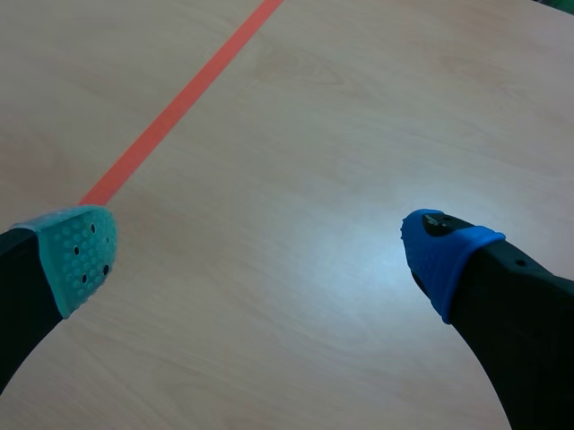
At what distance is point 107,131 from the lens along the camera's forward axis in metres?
0.337

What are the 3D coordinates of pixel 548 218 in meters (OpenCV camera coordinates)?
(0.243, 0.005, 0.329)

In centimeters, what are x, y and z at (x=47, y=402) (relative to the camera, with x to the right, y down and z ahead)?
(-16.9, 13.1, 23.8)

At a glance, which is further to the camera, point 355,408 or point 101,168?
point 101,168

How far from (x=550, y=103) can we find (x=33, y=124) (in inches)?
21.57

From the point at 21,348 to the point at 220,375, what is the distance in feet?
0.631

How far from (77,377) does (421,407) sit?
24.8cm

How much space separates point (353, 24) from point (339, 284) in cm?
32.5

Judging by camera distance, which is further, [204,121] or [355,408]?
[204,121]

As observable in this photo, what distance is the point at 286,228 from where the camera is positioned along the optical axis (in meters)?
0.305

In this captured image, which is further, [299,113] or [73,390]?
[299,113]

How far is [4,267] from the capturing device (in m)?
0.074

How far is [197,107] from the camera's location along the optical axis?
0.358 metres

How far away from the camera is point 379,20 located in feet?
1.432

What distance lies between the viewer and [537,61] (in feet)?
1.389

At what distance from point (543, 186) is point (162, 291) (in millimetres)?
369

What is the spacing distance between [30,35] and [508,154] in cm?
52.9

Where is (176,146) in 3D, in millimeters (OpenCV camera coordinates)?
(-111, -64, 335)

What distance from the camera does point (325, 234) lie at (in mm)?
306

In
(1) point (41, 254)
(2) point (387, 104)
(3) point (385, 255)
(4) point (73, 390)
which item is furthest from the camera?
(2) point (387, 104)

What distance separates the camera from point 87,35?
389mm

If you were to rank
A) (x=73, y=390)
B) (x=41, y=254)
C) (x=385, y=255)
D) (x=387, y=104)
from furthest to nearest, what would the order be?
1. (x=387, y=104)
2. (x=385, y=255)
3. (x=73, y=390)
4. (x=41, y=254)

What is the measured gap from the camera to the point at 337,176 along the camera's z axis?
331mm
